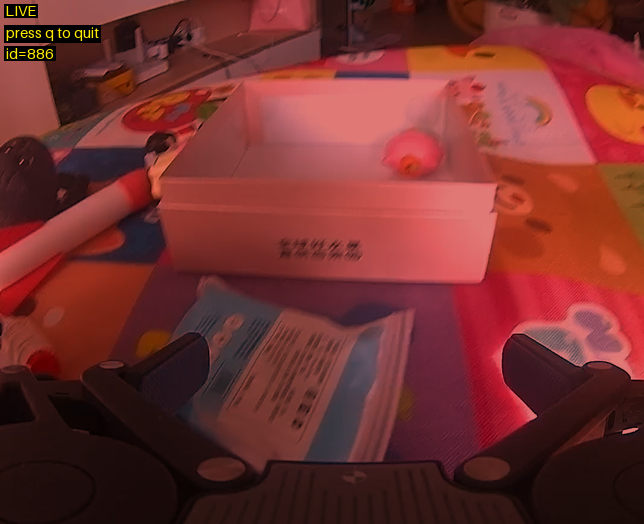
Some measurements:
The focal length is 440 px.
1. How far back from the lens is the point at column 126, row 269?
11.7 inches.
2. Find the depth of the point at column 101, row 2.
45.0 inches.
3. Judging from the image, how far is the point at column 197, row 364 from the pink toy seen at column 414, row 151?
11.0 inches.
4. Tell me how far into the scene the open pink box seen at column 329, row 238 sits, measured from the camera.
10.2 inches.
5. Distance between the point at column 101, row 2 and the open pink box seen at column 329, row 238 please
54.9 inches.
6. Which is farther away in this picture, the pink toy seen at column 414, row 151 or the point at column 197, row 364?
The pink toy seen at column 414, row 151.
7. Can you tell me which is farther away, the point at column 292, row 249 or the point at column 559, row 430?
The point at column 292, row 249.
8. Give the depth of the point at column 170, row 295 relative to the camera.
10.8 inches.
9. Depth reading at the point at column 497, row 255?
11.4 inches.
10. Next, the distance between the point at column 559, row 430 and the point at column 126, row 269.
11.6 inches.
